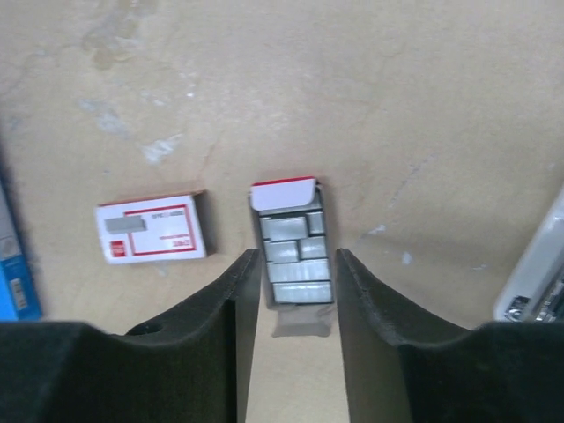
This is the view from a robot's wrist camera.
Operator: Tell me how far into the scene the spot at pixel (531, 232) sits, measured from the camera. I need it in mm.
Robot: Roughly 182 mm
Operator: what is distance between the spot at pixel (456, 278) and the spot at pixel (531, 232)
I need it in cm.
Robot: Roughly 4.3 cm
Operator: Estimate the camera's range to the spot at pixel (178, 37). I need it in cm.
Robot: Roughly 21.5 cm
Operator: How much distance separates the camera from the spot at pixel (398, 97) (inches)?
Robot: Roughly 7.4 in
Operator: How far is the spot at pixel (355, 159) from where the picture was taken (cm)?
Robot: Roughly 20.0 cm
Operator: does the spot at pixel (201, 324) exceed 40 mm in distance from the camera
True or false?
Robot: True
